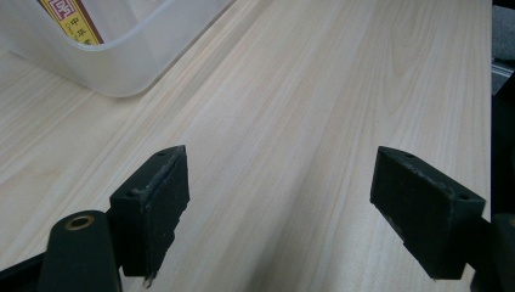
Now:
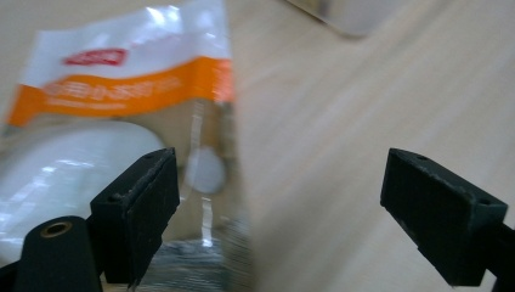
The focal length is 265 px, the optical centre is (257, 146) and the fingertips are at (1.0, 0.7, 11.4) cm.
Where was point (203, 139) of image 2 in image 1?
out of view
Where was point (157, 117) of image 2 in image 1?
out of view
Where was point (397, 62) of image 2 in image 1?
[180, 116]
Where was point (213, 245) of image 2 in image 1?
out of view
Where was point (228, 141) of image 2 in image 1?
out of view
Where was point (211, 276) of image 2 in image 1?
out of view
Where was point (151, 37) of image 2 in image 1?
out of view
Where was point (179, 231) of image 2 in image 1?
out of view
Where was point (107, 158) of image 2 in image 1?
out of view
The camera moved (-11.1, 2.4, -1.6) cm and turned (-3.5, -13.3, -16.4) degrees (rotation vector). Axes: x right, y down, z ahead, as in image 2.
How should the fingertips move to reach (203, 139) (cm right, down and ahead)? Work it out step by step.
In image 1: out of view, so can't triangulate
Estimated depth: about 16.0 cm
Right of the camera = (x - centre x) * depth / focal length = (203 - 257) * 16.0 / 265 = -3.3 cm
Down from the camera = (y - centre y) * depth / focal length = (139 - 146) * 16.0 / 265 = -0.4 cm
Offset = (right, down, depth) - fingertips = (-3.3, -0.4, 16.0) - (1.0, 0.7, 11.4) = (-4.3, -1.1, 4.6) cm
Between the fingers? no
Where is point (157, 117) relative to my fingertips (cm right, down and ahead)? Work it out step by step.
In image 1: out of view, so can't triangulate
Estimated depth: about 17.0 cm
Right of the camera = (x - centre x) * depth / focal length = (157 - 257) * 17.0 / 265 = -6.4 cm
Down from the camera = (y - centre y) * depth / focal length = (117 - 146) * 17.0 / 265 = -1.9 cm
Offset = (right, down, depth) - fingertips = (-6.4, -1.9, 17.0) - (1.0, 0.7, 11.4) = (-7.4, -2.6, 5.6) cm
Between the fingers? no
